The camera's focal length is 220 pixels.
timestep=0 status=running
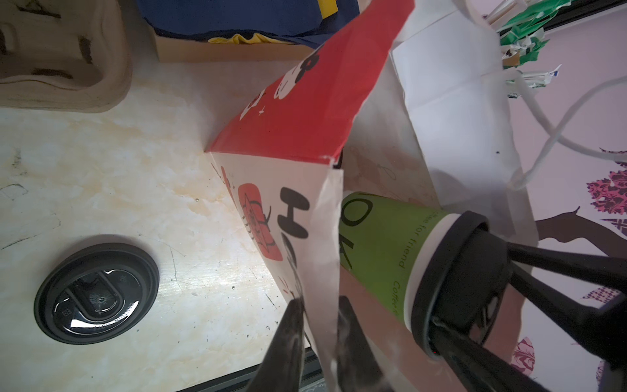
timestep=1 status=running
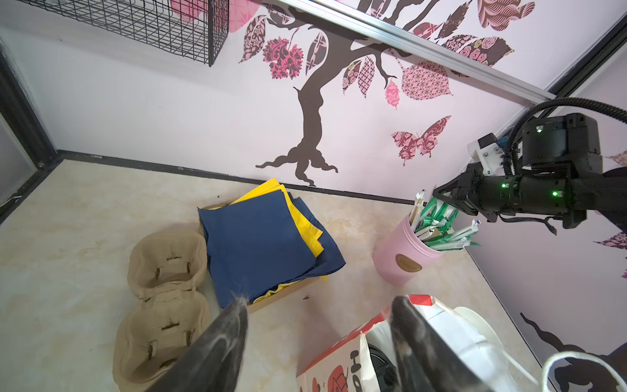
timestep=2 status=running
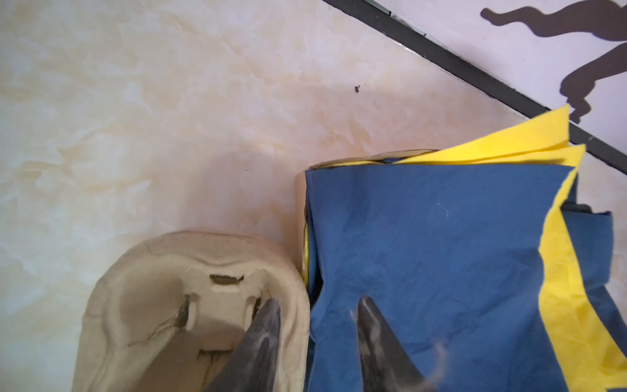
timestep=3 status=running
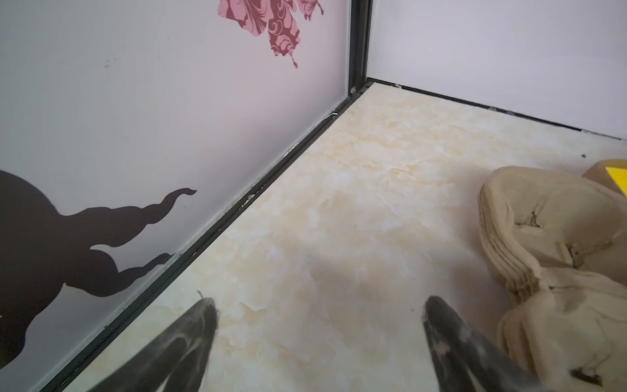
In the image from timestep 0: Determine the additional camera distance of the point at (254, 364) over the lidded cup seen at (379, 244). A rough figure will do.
184 mm.
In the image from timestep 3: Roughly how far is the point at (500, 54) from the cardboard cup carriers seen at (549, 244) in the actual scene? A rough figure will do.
308 mm.
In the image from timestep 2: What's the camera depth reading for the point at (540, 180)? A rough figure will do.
150 mm.
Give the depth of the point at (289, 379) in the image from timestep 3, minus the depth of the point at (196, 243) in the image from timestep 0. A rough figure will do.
-108 mm.
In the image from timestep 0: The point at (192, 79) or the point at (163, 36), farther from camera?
The point at (192, 79).
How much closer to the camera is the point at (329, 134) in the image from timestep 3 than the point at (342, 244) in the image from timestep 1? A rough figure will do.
223 mm.
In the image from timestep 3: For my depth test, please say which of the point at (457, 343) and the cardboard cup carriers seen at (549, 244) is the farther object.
The cardboard cup carriers seen at (549, 244).
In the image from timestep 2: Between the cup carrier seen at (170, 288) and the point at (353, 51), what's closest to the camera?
The cup carrier seen at (170, 288).
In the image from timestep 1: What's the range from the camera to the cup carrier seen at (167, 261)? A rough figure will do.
393 mm.
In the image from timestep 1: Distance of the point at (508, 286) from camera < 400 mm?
No.
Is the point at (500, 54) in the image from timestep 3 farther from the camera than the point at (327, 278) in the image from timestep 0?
Yes.
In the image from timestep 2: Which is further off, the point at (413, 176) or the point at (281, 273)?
The point at (413, 176).
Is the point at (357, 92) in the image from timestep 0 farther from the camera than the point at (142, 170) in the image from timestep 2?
No.
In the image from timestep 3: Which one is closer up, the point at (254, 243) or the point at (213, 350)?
The point at (213, 350).
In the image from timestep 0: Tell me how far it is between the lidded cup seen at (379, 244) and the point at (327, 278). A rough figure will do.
88 mm.
